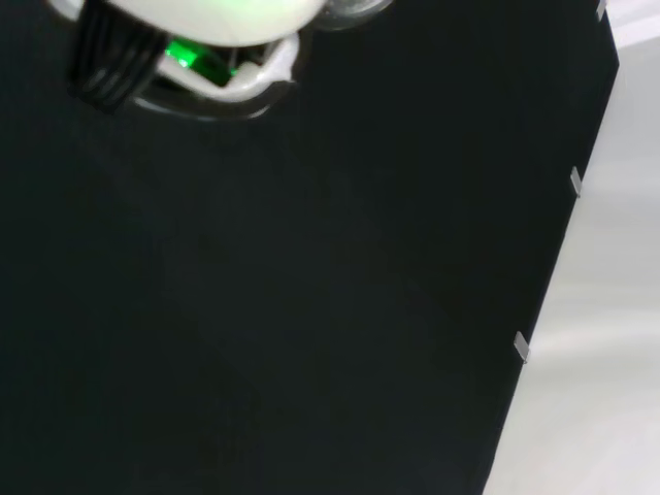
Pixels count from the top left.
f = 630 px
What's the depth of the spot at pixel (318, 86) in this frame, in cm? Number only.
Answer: 45.5
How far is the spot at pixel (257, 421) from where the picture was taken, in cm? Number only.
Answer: 42.4
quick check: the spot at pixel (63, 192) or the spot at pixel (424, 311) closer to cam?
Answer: spot at pixel (63, 192)
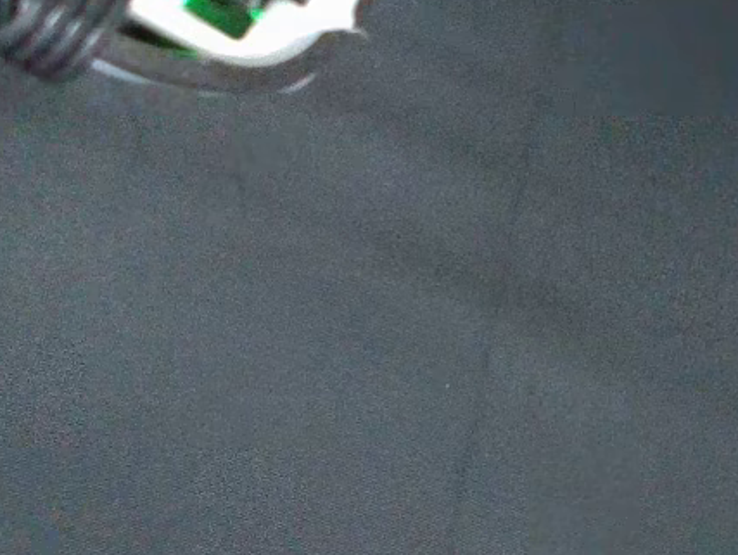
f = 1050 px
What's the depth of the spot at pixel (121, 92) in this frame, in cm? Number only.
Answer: 32.5
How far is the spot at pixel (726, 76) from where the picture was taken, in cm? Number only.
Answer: 42.2
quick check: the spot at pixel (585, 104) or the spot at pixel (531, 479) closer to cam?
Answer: spot at pixel (531, 479)
